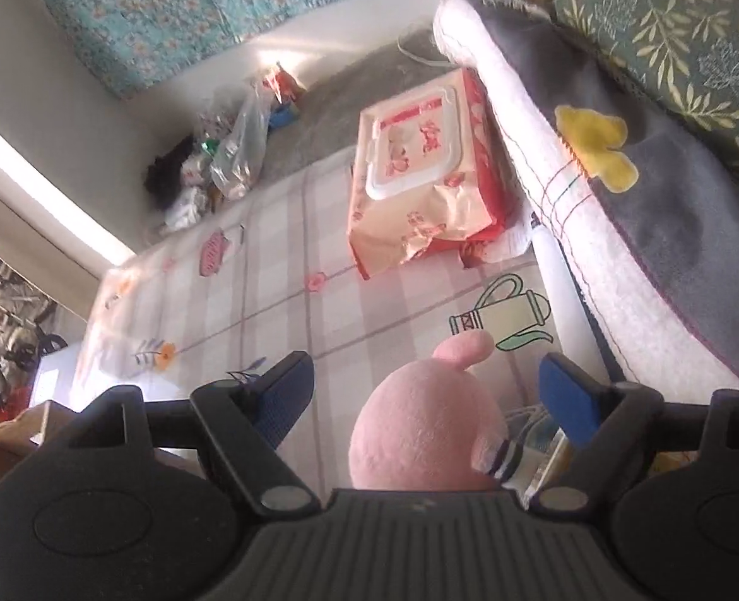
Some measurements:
Give an estimate of the distance between the spot at <387, 41> and the spot at <73, 37>. Give it in metres. Answer in a sentence. Answer: That's roughly 1.4m.
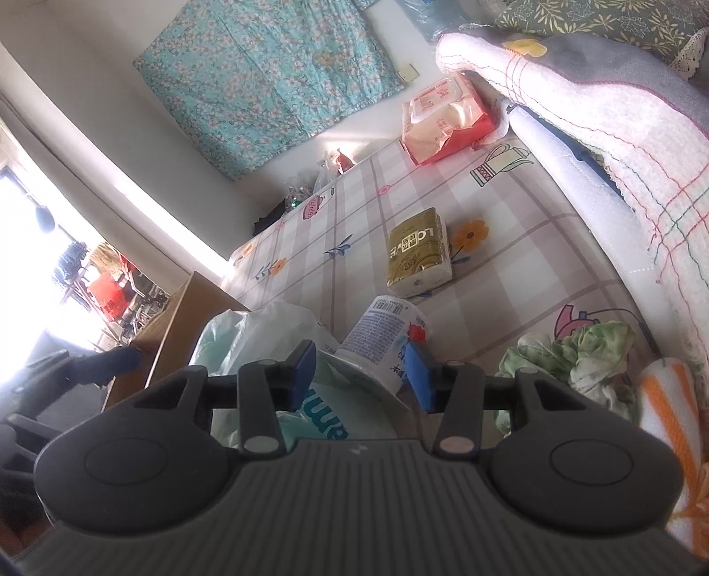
Give an estimate of the distance between the spot at <242, 39> and the spot at <183, 164>. Give it in metres. Answer in a sentence. Answer: That's roughly 0.9m.
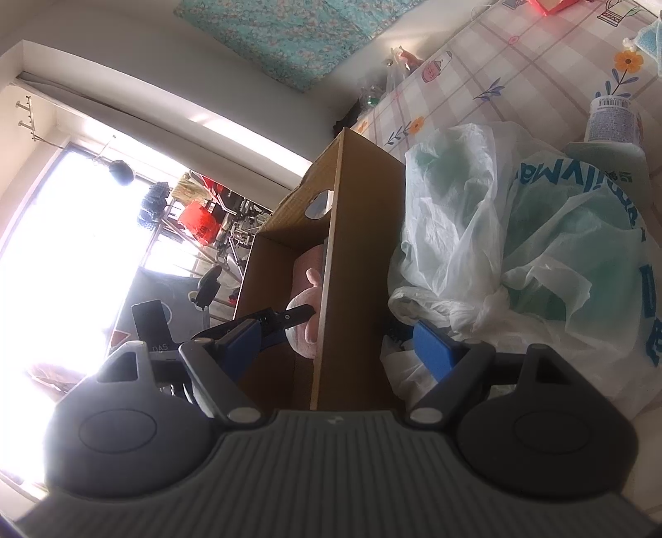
Give an estimate of the distance between the spot at <106, 252> and the spot at <443, 235>. Give it in metres. Answer in a sentence. Answer: That's roughly 3.4m.
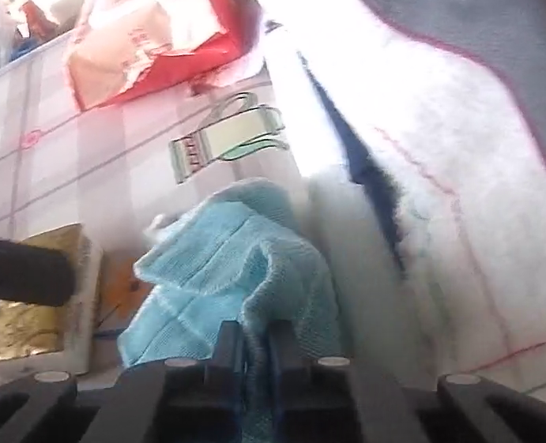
Give an estimate of the distance between the spot at <148, 222> and the spot at <177, 441>. Give it in metres. Answer in a sentence. Answer: That's roughly 0.2m.
